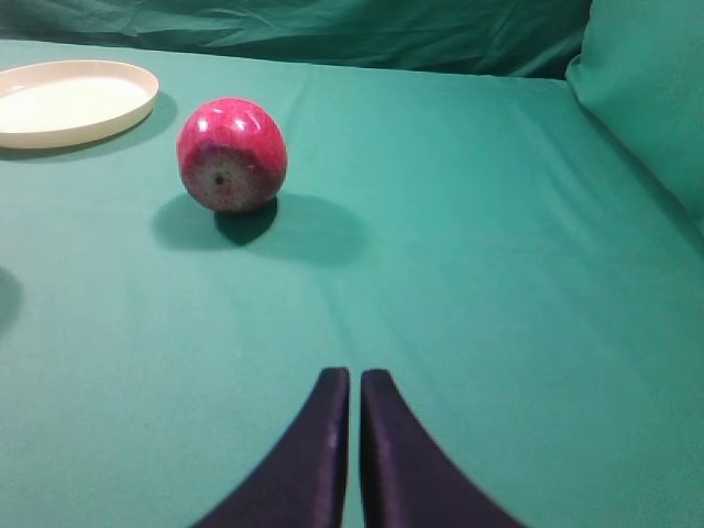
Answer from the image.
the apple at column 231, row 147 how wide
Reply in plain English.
Probably around 74 mm.
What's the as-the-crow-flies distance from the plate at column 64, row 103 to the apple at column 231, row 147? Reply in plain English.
Estimated: 294 mm.
